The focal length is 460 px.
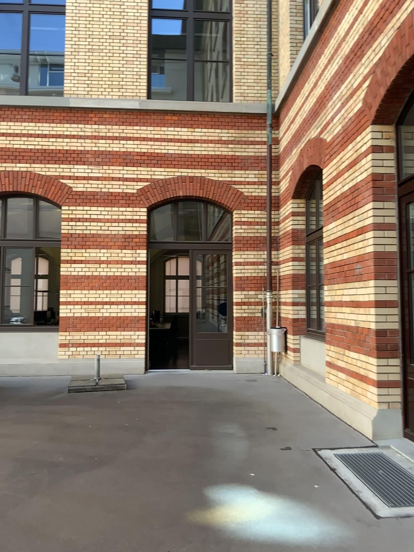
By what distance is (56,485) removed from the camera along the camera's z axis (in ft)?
11.3

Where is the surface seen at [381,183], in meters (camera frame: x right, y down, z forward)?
(1.76, -0.92, 4.66)

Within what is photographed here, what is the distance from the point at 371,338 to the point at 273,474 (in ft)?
6.22

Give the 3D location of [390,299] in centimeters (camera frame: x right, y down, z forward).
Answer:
(179, 25, 451)

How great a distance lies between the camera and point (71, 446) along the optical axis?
429 cm

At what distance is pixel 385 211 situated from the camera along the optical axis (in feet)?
15.1

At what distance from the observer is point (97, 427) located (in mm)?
4898

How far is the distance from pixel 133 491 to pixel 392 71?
165 inches

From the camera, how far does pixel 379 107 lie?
15.1 feet

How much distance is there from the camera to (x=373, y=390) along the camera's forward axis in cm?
475

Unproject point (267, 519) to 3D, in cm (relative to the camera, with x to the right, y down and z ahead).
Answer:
(37, 153, 287)

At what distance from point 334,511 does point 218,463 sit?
3.78 feet

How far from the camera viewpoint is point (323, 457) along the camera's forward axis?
395 cm

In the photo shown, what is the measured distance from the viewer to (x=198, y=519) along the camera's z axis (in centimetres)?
289

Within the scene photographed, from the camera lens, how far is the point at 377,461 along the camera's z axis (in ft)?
12.6
